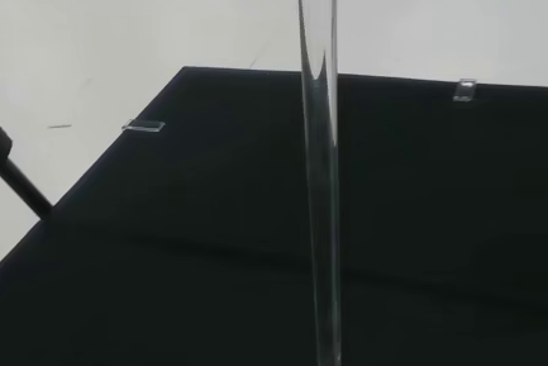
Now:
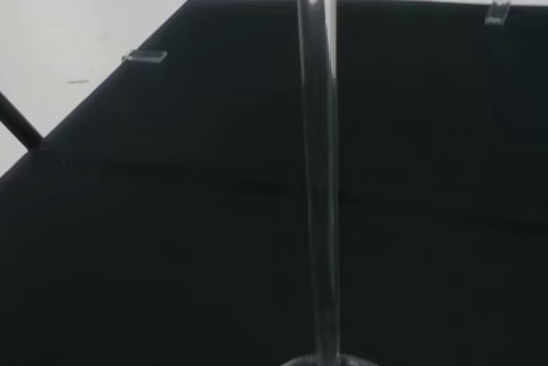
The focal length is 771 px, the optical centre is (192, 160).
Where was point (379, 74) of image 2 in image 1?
[360, 148]
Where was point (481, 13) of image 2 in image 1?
[450, 91]
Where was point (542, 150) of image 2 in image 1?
[507, 225]
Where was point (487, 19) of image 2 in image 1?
[455, 97]
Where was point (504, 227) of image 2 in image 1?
[475, 298]
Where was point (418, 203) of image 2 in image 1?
[399, 274]
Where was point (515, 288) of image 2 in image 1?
[486, 355]
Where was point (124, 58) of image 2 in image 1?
[124, 128]
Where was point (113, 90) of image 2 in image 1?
[116, 160]
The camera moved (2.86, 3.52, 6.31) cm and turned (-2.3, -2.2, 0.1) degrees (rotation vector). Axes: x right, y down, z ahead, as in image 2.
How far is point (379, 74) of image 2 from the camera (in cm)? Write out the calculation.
In image 1: (360, 148)
Lens distortion: small
Without the rotation = (360, 148) rotated by (2.3, 2.2, -0.1) degrees = (392, 116)
Shift in y = 116 - 74 = 42 px
Pixels from centre = 116 - 160 = -44 px
Depth = (focal length · move down - pixels from centre · move ahead) / shift = (771 · 3.52 - (-44) · 6.31) / 42 = (2713.92 - (-277.64)) / 42 = 2991.56 / 42 = 71.2 cm
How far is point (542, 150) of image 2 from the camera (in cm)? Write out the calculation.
In image 1: (507, 225)
Lens distortion: small
Without the rotation = (507, 225) rotated by (2.3, 2.2, -0.1) degrees = (541, 194)
Shift in y = 194 - 150 = 44 px
Pixels from centre = 194 - 160 = 34 px
Depth = (focal length · move down - pixels from centre · move ahead) / shift = (771 · 3.52 - 34 · 6.31) / 44 = (2713.92 - 214.54) / 44 = 2499.38 / 44 = 56.8 cm
